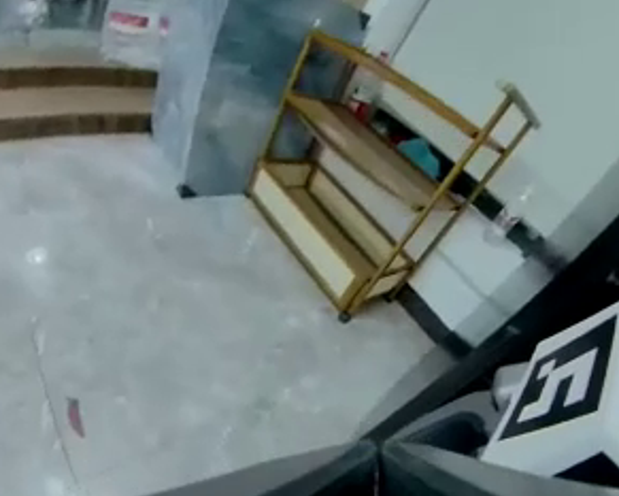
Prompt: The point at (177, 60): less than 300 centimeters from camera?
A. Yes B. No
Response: A. Yes

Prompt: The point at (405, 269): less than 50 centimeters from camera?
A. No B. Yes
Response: A. No

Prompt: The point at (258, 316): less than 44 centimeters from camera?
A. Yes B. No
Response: B. No

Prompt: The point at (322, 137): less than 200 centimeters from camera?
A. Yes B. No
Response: A. Yes

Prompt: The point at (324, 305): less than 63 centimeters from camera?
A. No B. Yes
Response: A. No

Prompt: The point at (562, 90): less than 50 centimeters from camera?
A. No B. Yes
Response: A. No

